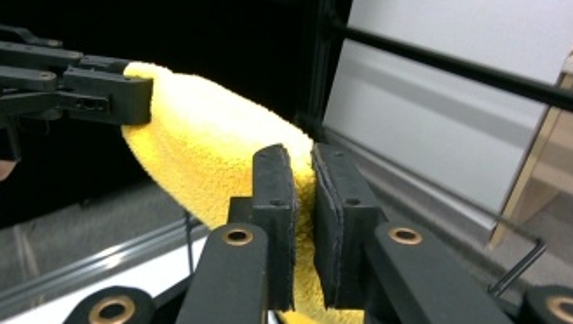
Prompt: how far is point column 328, row 222 from point column 343, row 197 in real life
(Unit: millimeters) Answer in a sentence.
Response: Between point column 343, row 197 and point column 328, row 222, the distance is 7mm.

Prompt: Say whether point column 417, row 305 sits closer to the lens than the cloth seen at column 218, row 147 does. Answer yes or no. If something is missing from the image, reply null.
Response: yes

